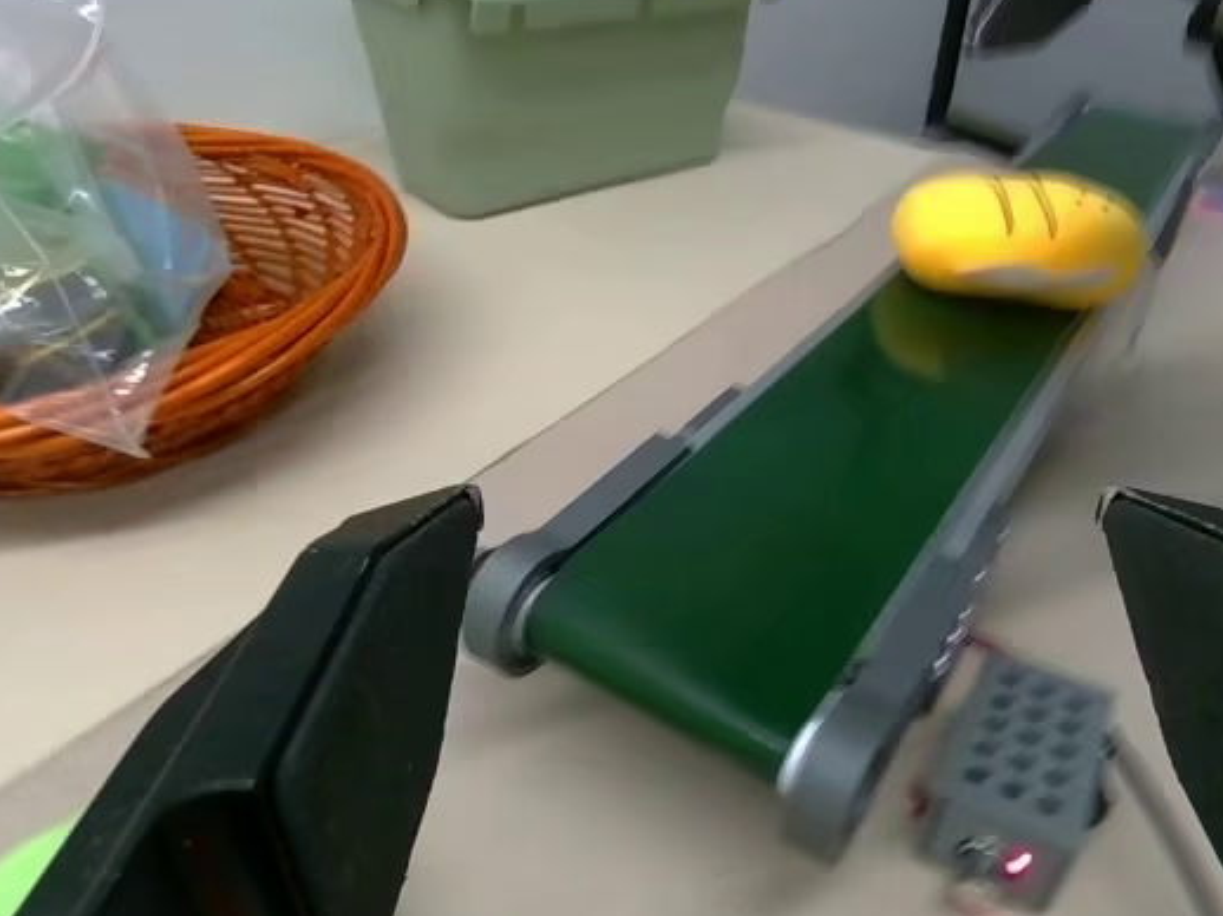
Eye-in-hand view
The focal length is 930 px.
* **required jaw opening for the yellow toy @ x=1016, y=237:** 0.050 m
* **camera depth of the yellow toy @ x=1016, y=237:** 0.350 m
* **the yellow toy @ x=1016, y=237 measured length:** 0.099 m
